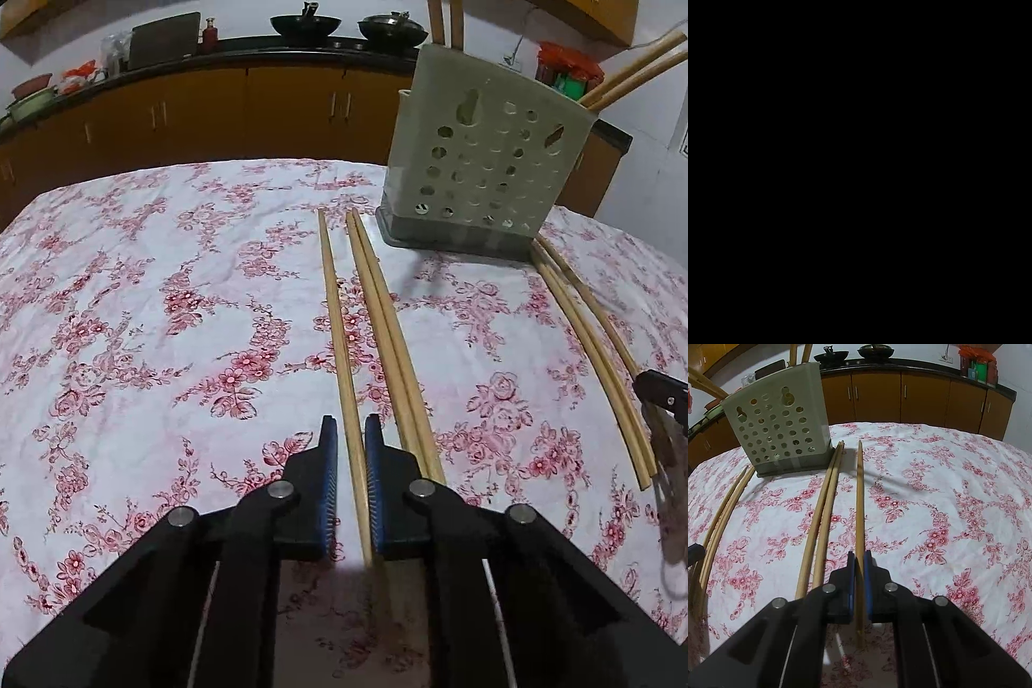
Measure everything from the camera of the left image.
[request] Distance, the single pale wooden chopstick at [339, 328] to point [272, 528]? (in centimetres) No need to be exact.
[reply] 12 cm
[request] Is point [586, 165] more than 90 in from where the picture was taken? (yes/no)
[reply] no
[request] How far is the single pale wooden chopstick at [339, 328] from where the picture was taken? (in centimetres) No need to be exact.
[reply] 17 cm
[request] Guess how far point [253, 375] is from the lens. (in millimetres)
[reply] 145 mm
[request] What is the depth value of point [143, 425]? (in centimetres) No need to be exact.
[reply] 12 cm
